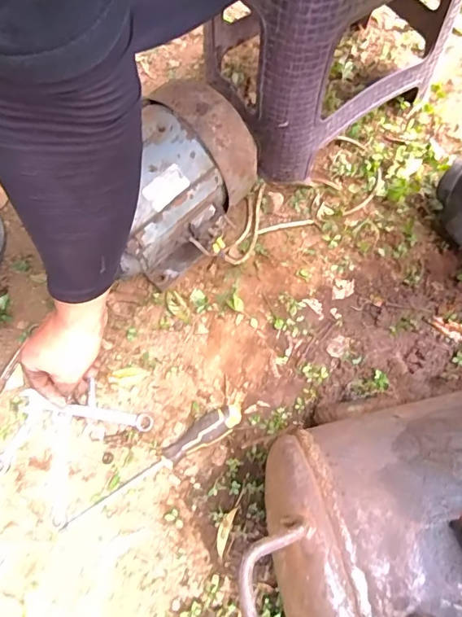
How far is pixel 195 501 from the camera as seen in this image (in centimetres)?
54.1

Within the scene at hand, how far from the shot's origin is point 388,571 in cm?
26.5

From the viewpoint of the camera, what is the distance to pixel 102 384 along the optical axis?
0.586m

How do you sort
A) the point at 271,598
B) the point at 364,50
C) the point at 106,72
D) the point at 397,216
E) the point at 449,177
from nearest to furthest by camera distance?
the point at 106,72 → the point at 271,598 → the point at 449,177 → the point at 397,216 → the point at 364,50

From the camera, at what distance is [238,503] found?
53.5 cm

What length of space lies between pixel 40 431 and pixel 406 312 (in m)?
0.499

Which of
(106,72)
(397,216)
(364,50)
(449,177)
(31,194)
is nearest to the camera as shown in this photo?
(106,72)

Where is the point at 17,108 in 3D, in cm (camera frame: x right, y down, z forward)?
(-12.3, -11.5, 26.1)

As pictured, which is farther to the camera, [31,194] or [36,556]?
[36,556]

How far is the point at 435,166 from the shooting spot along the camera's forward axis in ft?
2.137

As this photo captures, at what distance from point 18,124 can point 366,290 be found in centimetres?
47.4

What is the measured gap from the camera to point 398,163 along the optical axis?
2.160ft

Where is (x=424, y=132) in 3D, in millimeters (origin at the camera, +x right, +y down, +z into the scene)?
(287, -261, 671)

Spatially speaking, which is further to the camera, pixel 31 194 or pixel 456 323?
pixel 456 323

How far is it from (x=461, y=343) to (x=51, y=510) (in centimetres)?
54.8

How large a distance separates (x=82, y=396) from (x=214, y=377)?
0.170m

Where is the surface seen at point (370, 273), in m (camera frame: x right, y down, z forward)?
(0.192, -0.049, 0.623)

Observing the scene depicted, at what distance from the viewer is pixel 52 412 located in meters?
0.574

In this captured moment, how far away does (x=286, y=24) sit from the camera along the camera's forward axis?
449 mm

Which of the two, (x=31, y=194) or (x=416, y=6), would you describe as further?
(x=416, y=6)

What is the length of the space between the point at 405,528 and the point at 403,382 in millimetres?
321

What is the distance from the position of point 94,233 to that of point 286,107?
30.8cm

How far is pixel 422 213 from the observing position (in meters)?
0.641
